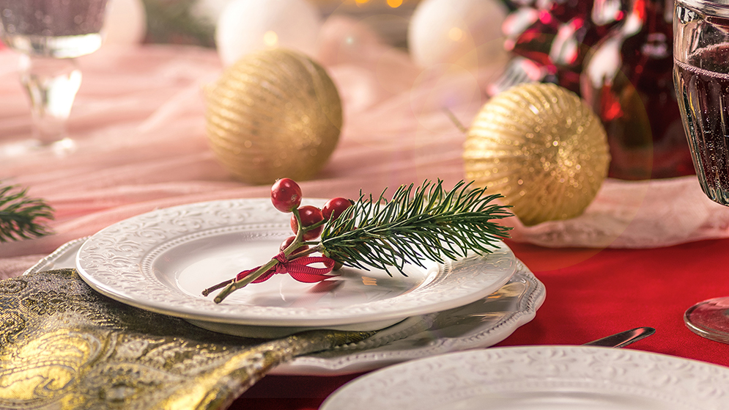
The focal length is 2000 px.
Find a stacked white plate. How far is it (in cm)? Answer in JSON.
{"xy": [291, 305], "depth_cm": 83.9}
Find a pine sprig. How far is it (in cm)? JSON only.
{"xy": [388, 235], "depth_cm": 85.0}
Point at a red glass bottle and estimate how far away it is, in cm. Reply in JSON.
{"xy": [644, 59], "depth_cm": 105.8}
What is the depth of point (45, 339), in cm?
80.9
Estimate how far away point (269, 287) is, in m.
0.856
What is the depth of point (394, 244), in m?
0.851
